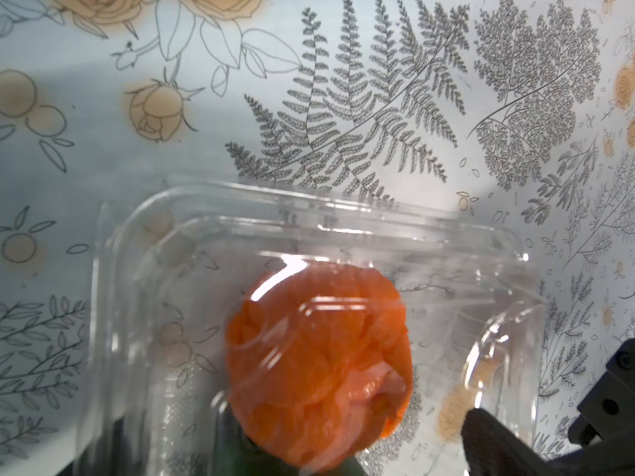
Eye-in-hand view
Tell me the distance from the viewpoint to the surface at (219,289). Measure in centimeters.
Depth: 12.2 centimeters.
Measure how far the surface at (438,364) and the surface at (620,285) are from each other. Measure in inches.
Approximately 8.8 inches.
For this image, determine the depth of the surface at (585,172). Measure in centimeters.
About 25.2 centimeters from the camera.
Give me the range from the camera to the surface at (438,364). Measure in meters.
Roughly 0.185 meters from the viewpoint.
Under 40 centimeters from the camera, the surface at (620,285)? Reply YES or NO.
YES.
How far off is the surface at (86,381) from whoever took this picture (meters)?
Somewhere near 0.102 meters.
